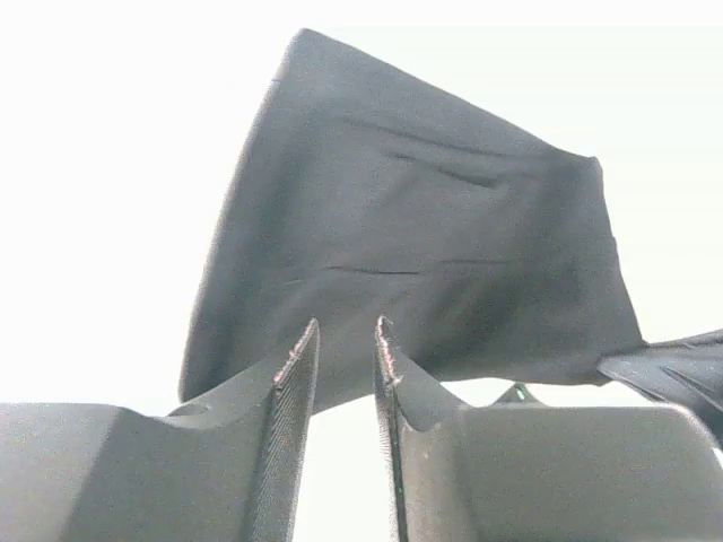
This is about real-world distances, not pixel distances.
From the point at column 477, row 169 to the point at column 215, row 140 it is 16.3 centimeters.
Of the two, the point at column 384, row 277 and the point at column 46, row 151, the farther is the point at column 384, row 277.
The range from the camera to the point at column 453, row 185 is 25.9 centimeters.
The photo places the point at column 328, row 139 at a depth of 19.3 centimeters.
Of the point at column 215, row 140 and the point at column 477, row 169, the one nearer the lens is the point at column 215, row 140.
